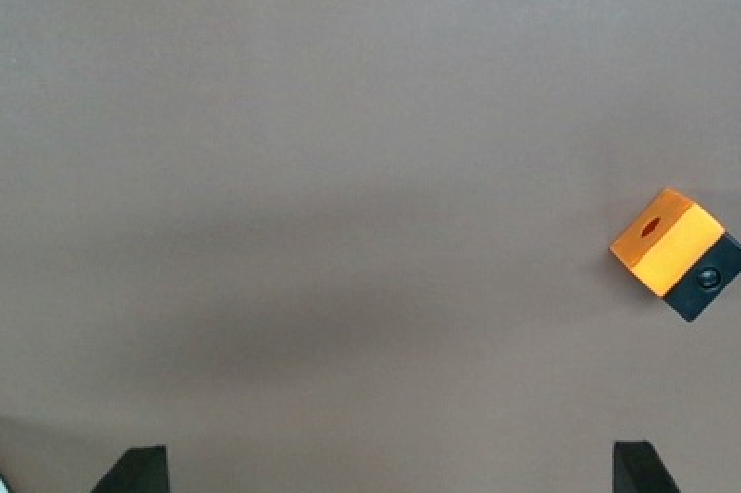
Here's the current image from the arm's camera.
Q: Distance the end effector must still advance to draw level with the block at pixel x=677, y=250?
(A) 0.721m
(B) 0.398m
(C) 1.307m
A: (B)
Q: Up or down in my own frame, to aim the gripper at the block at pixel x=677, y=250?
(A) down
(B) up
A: (A)
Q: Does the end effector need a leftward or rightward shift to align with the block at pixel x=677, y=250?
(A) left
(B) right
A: (B)
